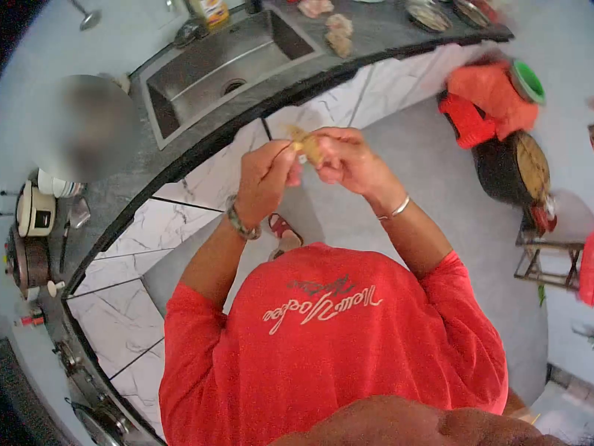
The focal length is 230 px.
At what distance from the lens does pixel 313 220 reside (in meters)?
1.379

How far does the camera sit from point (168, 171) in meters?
0.578

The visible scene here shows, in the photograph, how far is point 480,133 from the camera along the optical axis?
1.099 meters

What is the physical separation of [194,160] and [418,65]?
959 millimetres

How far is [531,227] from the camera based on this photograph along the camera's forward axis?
3.652 feet

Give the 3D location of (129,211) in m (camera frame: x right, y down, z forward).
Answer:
(-0.527, -0.037, 0.575)

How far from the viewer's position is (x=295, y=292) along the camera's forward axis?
0.285 m

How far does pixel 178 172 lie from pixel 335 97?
55.4cm

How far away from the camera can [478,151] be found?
1202 mm

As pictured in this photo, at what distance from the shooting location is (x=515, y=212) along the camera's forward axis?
1.192 meters

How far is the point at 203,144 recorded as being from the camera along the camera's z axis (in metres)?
0.576

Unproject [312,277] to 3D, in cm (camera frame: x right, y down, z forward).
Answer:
(2.1, 7.5, 30.7)

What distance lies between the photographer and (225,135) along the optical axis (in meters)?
0.586

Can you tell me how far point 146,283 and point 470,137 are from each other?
255.1cm

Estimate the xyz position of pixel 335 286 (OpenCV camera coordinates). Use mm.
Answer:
(49, 82, 287)

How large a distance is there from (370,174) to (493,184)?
65.17 inches
